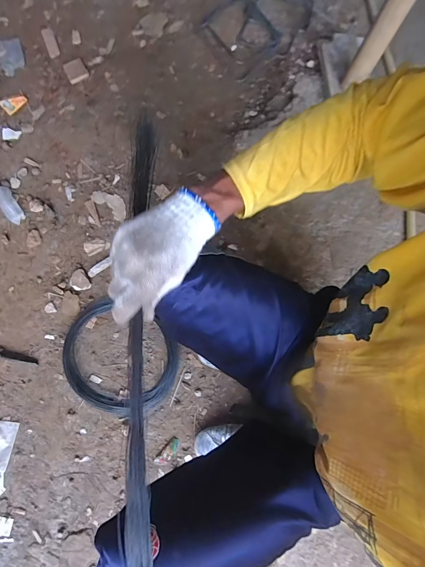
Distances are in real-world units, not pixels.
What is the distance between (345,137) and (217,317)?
271 millimetres

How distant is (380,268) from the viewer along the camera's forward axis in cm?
39.3

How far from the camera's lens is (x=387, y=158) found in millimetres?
367

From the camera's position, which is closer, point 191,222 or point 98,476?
point 191,222

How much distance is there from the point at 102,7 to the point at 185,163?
0.80 metres

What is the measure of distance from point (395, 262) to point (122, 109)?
1059mm

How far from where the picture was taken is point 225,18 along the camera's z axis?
4.143 ft

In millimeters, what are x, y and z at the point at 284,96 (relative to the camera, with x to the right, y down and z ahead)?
(209, -580, 1163)

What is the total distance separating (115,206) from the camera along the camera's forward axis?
39.29 inches

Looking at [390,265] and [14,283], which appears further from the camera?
[14,283]

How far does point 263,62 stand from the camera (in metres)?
1.25

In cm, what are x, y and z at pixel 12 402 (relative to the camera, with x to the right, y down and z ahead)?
(-54.4, 32.7, 73.6)

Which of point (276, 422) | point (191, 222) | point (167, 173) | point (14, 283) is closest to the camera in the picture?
point (191, 222)

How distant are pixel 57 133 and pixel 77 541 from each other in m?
1.22

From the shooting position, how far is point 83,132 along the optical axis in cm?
107.0

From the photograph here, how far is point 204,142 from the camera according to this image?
3.579 ft

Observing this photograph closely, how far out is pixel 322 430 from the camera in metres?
0.41

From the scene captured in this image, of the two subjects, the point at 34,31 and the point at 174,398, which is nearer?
the point at 174,398

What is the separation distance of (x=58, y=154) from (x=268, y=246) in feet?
2.48

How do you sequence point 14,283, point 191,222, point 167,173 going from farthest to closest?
point 167,173 > point 14,283 > point 191,222

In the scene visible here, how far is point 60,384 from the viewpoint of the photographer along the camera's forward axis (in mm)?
771

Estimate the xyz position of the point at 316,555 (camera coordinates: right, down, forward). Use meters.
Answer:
(0.228, 0.619, 0.658)

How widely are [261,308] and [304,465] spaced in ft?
0.78
